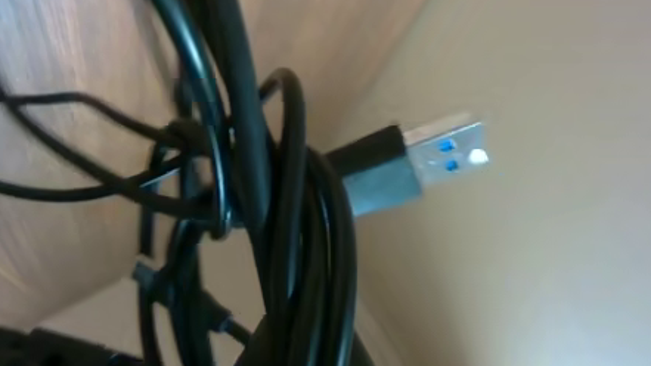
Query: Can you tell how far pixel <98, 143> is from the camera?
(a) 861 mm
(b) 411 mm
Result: b
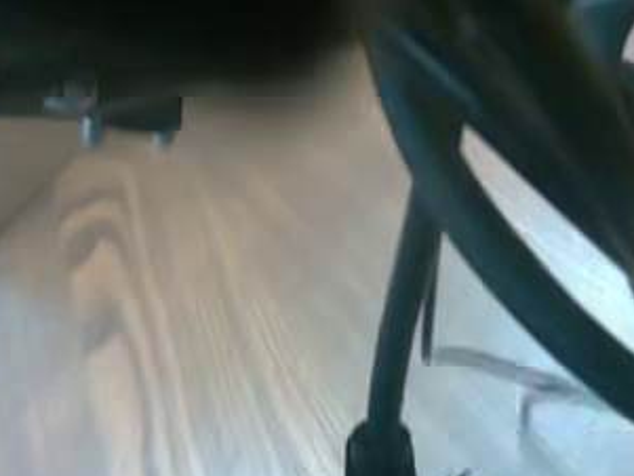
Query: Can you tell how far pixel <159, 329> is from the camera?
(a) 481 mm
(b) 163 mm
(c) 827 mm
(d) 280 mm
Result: a
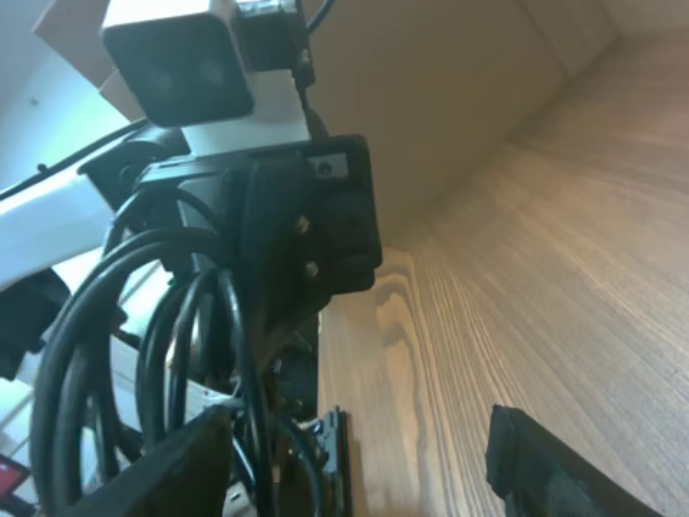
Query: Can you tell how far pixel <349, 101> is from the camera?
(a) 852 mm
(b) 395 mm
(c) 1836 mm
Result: a
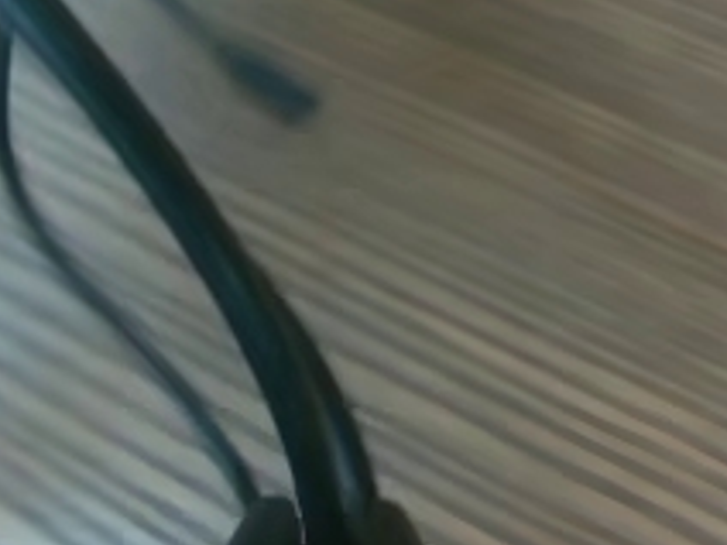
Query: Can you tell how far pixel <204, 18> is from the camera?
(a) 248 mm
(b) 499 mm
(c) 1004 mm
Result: a
